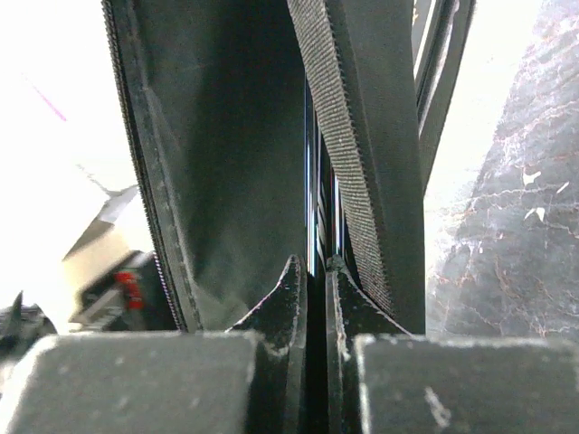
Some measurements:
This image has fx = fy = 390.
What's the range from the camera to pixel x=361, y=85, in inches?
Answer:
4 inches
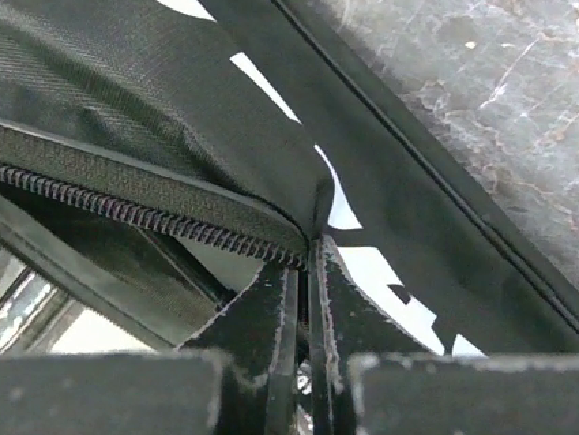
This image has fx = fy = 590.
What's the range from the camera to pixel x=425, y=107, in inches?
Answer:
8 inches
